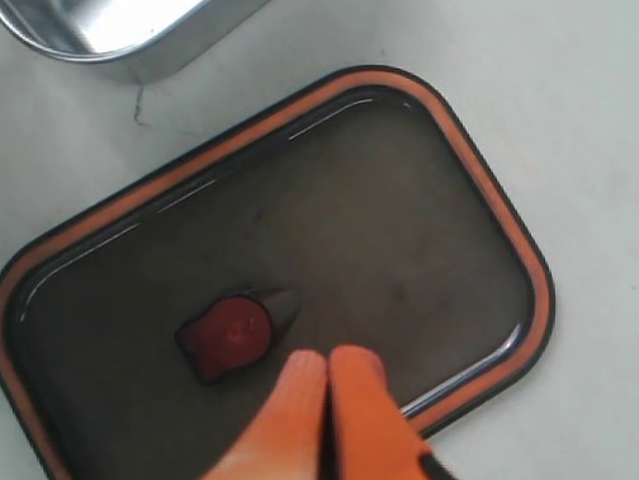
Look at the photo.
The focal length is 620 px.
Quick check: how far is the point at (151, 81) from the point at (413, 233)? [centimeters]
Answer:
around 13.4 cm
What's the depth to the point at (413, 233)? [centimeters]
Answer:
around 27.5 cm
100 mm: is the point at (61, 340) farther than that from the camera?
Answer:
yep
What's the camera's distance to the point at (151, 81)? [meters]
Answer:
around 0.278 m
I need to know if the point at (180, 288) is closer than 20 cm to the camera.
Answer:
nope
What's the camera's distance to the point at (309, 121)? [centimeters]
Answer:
around 27.7 cm
